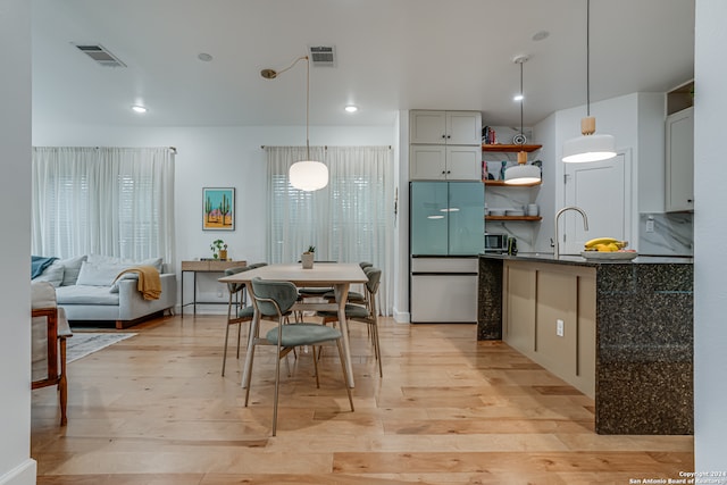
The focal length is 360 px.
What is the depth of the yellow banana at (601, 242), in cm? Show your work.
Endpoints: (584, 246), (617, 240)
True size ≈ 21.7 cm
Size in pixels = √((617 − 584)² + (246 − 240)²) = 34 px
Depth = focal length × true size / size in pixels = 360 × 21.7 / 34 = 229.8 cm
